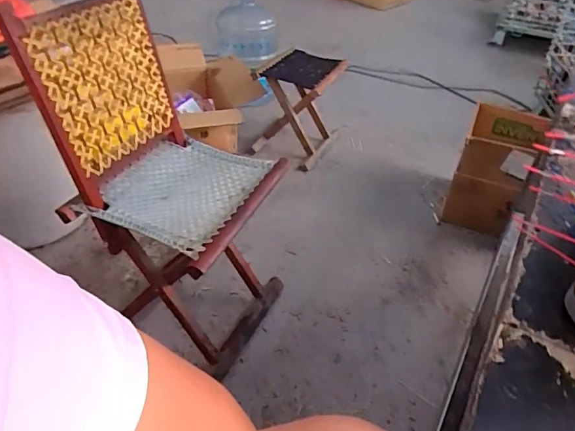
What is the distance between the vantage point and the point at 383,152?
1810 mm

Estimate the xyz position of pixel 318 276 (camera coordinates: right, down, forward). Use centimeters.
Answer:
(8.7, 17.2, 131.7)

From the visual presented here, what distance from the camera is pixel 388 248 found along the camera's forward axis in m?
1.414

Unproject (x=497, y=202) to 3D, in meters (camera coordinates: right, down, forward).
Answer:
(0.636, -0.040, 1.403)

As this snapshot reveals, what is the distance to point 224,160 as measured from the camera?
1.044m

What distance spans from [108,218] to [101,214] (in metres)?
0.014

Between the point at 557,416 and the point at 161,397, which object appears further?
the point at 557,416

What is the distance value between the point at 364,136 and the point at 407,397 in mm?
1092

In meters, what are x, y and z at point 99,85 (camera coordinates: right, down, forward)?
(-0.353, -0.245, 0.869)

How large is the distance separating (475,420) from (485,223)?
3.711 feet

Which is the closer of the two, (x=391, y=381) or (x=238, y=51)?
(x=391, y=381)

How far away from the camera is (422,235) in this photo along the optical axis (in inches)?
58.12

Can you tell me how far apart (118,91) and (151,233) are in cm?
29.6

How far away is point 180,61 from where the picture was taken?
1988 mm

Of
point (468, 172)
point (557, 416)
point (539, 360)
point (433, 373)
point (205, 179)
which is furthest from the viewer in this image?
point (468, 172)

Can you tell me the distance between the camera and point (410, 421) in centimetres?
99.6

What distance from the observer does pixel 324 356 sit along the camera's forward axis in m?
1.136

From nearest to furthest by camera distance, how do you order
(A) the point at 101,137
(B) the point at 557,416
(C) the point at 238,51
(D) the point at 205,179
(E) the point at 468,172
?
(B) the point at 557,416 < (A) the point at 101,137 < (D) the point at 205,179 < (E) the point at 468,172 < (C) the point at 238,51

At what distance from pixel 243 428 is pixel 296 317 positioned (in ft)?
2.991

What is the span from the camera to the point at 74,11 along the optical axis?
0.807 m

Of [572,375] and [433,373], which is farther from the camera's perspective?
[433,373]

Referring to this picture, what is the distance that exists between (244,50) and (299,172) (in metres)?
0.655

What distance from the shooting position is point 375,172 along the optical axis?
1732 millimetres
